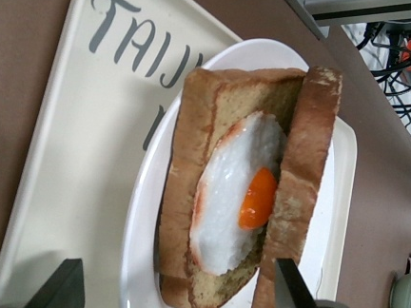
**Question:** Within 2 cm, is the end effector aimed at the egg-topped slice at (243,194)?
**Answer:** no

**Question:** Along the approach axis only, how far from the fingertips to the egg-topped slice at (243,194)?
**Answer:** 2.1 cm

